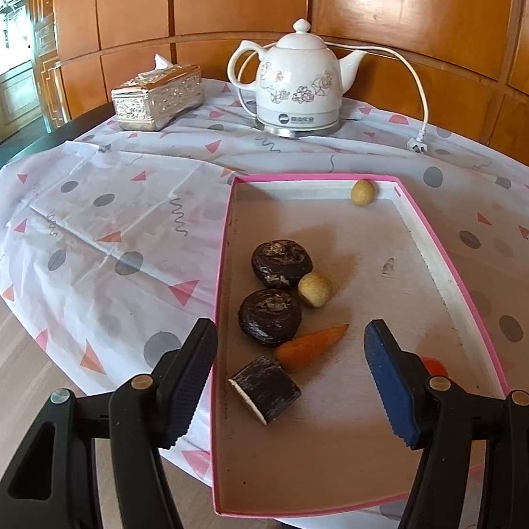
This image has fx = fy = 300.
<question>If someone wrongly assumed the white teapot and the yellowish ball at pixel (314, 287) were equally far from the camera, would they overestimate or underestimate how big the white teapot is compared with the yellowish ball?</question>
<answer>underestimate</answer>
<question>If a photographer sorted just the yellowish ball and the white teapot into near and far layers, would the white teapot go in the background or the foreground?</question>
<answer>the background</answer>
